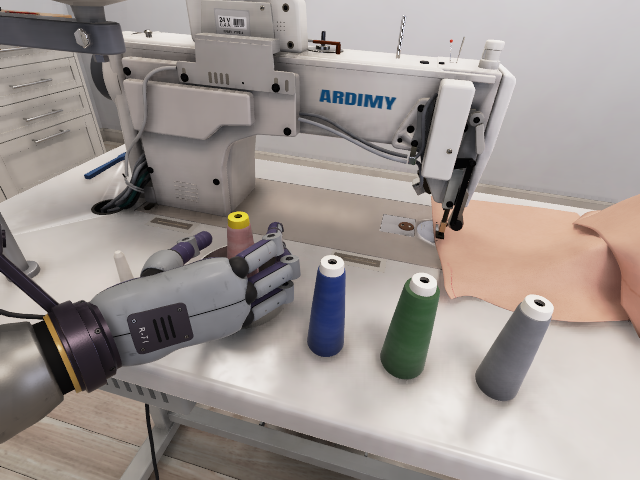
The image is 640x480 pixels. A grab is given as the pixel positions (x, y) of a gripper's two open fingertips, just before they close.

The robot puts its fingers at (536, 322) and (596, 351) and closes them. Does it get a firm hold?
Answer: No

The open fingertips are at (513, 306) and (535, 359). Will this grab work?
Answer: Yes

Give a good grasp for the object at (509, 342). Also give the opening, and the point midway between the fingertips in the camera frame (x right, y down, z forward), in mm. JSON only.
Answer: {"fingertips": [[494, 317], [556, 349]], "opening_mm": 50, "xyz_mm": [170, 77, 299]}

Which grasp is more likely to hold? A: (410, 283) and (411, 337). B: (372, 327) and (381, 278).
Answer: A

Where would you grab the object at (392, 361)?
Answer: [[382, 302], [451, 312]]

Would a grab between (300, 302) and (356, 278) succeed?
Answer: Yes

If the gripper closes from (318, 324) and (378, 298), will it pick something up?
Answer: No

